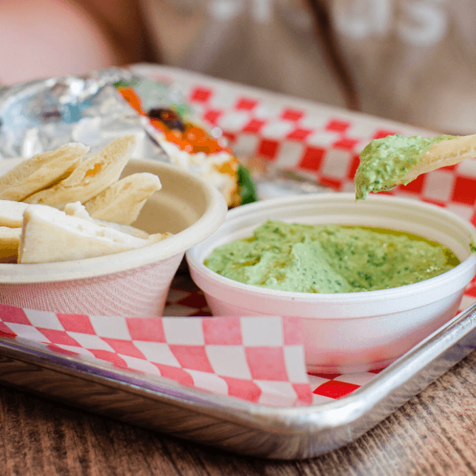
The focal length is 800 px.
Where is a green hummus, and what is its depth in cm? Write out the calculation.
Pixel: (329, 259)
Edge pixels: (207, 259), (457, 261)
Size in pixels = sqrt((457 - 207)**2 + (261 - 259)**2) = 250 px
Physical size ~ 10.7 cm
Depth = focal length * physical size / size in pixels = 800 * 10.7 / 250 = 34.2 cm
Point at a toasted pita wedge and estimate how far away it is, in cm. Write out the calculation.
Pixel: (68, 237)
Edge pixels: (22, 233), (155, 240)
Size in pixels = sqrt((155 - 22)**2 + (240 - 233)**2) = 133 px
Physical size ~ 4.7 cm
Depth = focal length * physical size / size in pixels = 800 * 4.7 / 133 = 28.3 cm
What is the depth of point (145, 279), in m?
0.316
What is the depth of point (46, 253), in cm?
28.3
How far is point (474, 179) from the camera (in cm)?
43.4
